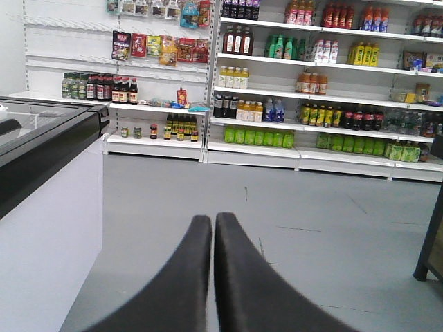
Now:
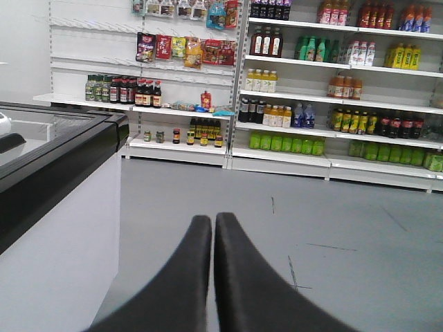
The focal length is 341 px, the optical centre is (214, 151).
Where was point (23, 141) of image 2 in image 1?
[19, 126]
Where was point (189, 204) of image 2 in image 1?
[166, 195]
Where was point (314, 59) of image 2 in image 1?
[282, 57]
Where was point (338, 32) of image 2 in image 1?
[304, 32]
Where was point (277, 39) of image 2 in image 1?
[247, 38]
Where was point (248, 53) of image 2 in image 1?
[220, 51]
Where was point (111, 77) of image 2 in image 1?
[87, 75]
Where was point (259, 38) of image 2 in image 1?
[230, 37]
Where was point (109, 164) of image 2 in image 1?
[92, 150]
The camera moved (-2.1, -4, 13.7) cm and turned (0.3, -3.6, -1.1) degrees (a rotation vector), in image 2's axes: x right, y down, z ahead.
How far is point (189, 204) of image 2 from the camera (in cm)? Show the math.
Same point in image 1: (166, 195)
Lens distortion: small
With the camera's turn undone = (166, 195) rotated by (-0.3, 3.6, 1.1) degrees = (187, 196)
Shift in y = 196 - 204 = -8 px, too small to triangulate
Estimated depth ≈ 226.9 cm
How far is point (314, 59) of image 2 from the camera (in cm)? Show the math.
Same point in image 1: (282, 57)
Lens distortion: small
With the camera's turn undone = (282, 57) rotated by (-0.3, 3.6, 1.1) degrees = (306, 59)
Shift in x = 306 - 314 = -8 px, too small to triangulate
Estimated depth ≈ 285.1 cm
